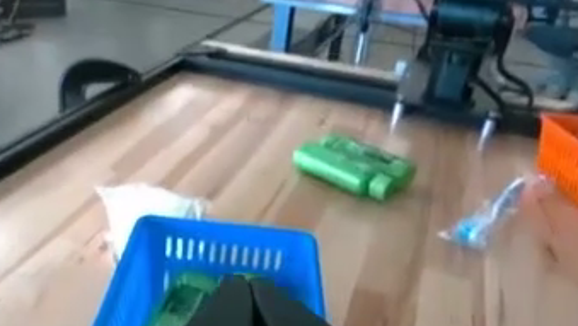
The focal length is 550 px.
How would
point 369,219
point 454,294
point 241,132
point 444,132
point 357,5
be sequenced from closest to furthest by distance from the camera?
point 454,294, point 369,219, point 241,132, point 444,132, point 357,5

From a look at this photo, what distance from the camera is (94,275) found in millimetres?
370

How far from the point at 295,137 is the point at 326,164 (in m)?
0.118

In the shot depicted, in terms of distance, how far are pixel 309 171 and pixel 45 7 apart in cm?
502.7

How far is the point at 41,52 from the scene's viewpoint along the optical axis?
3908 millimetres

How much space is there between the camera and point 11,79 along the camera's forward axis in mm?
3326

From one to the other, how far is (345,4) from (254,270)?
164.4cm

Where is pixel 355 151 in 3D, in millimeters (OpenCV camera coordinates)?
(63, -10, 569)

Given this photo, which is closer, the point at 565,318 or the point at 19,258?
the point at 19,258

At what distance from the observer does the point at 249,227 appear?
0.347 m

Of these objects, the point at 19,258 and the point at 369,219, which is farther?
the point at 369,219

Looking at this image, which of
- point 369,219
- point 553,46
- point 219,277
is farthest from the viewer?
point 553,46

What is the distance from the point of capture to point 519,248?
19.36 inches

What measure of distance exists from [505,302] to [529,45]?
155.20 inches

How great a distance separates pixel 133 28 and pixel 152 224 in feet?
15.769

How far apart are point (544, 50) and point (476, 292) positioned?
12.868 feet

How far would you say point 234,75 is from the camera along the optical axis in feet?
2.681

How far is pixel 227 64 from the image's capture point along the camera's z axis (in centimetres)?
83.7

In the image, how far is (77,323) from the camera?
32.4 centimetres

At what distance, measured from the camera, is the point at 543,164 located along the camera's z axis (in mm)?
629

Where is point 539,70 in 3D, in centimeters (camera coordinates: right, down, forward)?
(157.4, -57.2, 390.7)

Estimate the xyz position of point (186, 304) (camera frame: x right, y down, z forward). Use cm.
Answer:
(-6.0, 8.3, 31.3)

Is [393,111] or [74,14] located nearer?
[393,111]
